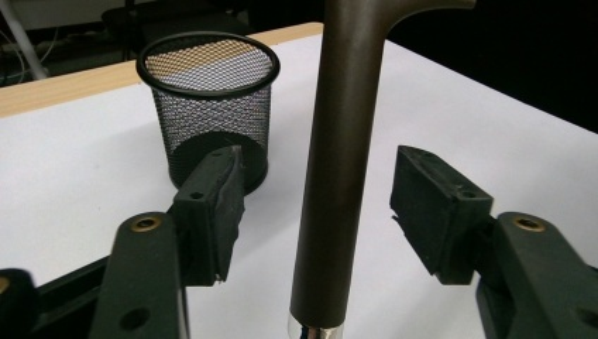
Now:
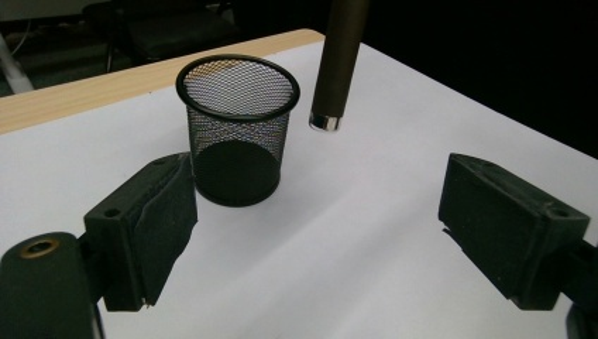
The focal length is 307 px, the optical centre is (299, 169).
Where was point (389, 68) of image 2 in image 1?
[402, 58]
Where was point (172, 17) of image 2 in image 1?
[187, 19]
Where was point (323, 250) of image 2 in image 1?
hidden
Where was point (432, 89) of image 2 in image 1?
[449, 80]
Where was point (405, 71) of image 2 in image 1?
[419, 61]
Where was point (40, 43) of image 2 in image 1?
[68, 50]
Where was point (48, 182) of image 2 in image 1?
[13, 173]
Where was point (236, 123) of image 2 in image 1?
[197, 101]
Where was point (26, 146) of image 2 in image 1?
out of view
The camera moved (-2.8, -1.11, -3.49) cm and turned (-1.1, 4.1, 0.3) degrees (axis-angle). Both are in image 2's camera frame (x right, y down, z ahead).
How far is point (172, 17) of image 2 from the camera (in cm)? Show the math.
Same point in image 1: (187, 19)
Lens distortion: small
With the camera's turn undone = (187, 19) rotated by (1.1, -4.1, -0.3) degrees = (159, 8)
Parallax in x = 159 - 172 = -13 px
Pixels from centre = 159 - 299 = -140 px
Depth = (focal length * move right - pixels from centre * move ahead) / parallax = (307 * (-2.8) - (-140) * (-3.49)) / (-13) = (-859.6 - 488.6) / (-13) = -1348.2 / (-13) = 103.7 cm
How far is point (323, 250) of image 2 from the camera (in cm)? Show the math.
Same point in image 1: hidden, so can't triangulate
Estimated depth ≈ 25.3 cm
